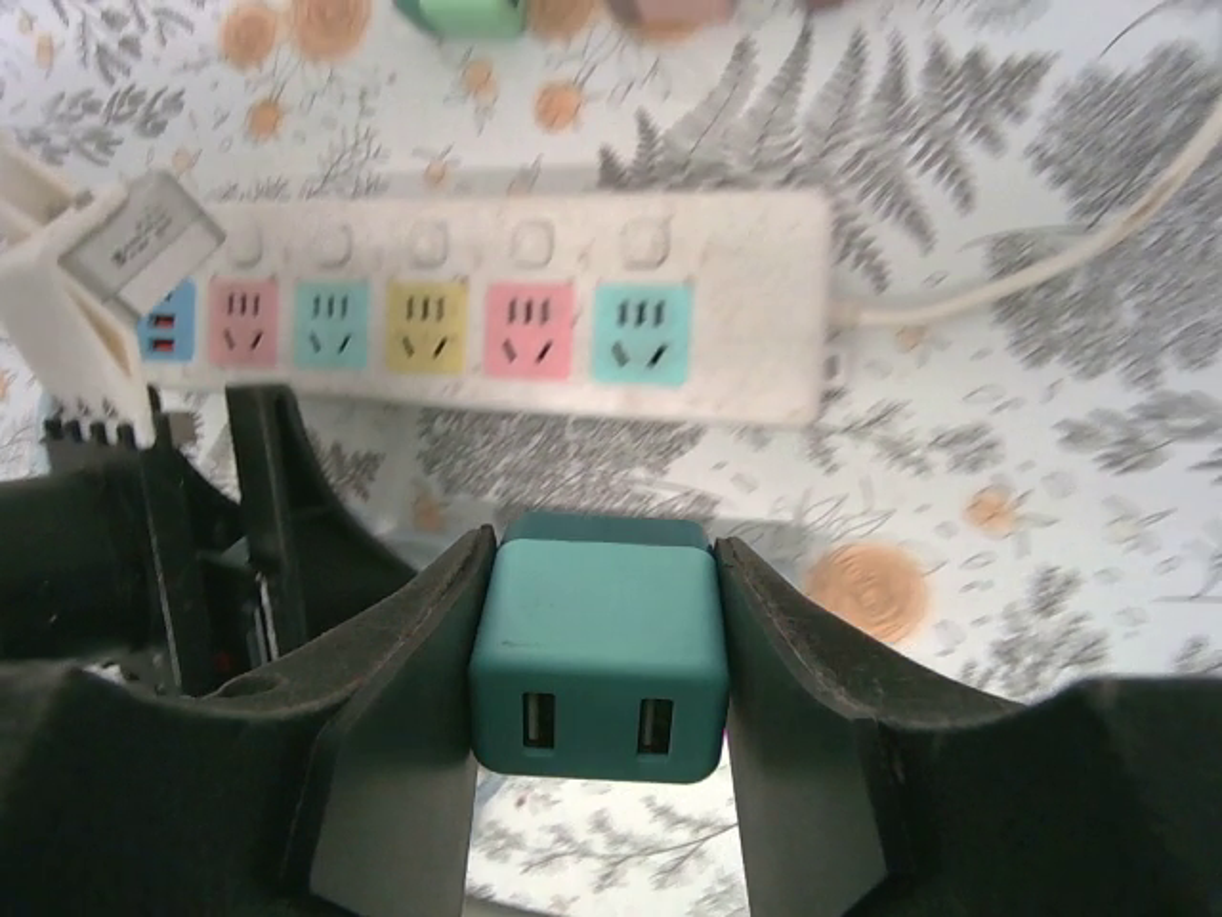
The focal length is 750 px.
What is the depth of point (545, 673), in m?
0.111
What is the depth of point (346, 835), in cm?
6.6
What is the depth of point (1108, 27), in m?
0.242
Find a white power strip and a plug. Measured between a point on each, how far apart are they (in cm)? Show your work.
White power strip: at (497, 325), depth ~ 27.4 cm
Plug: at (600, 660), depth ~ 11.2 cm
Difference across the image ~ 8.8 cm
Depth difference = 27.4 - 11.2 = 16.2 cm
Total distance = sqrt(difference across the image**2 + depth difference**2) = sqrt(8.8**2 + 16.2**2) = 18.4 cm
